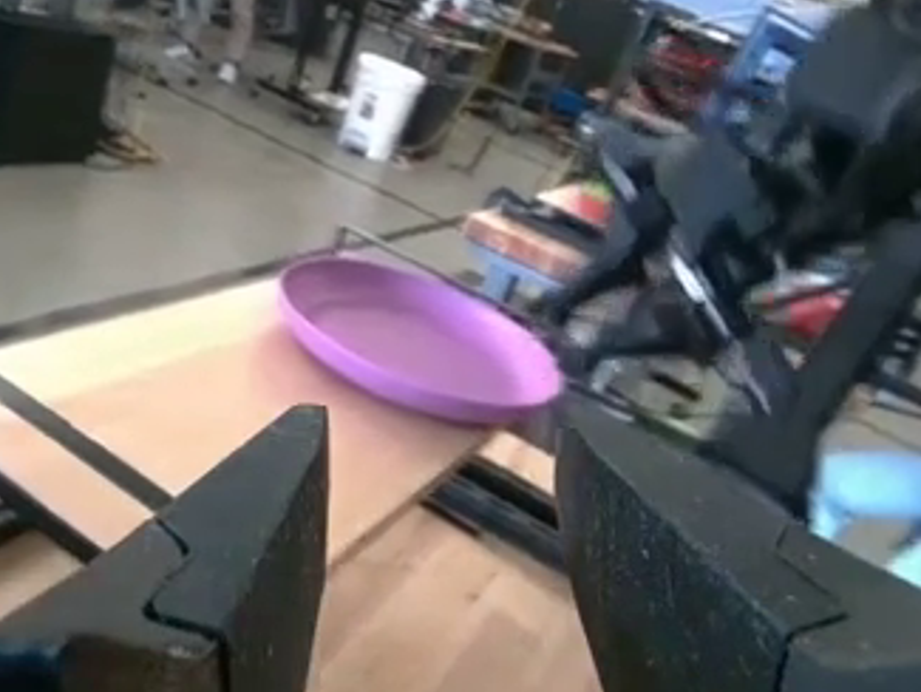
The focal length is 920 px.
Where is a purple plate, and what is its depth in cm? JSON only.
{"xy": [417, 333], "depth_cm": 65.5}
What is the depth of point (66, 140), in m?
3.97
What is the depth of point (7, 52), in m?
3.59
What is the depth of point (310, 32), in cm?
546.3
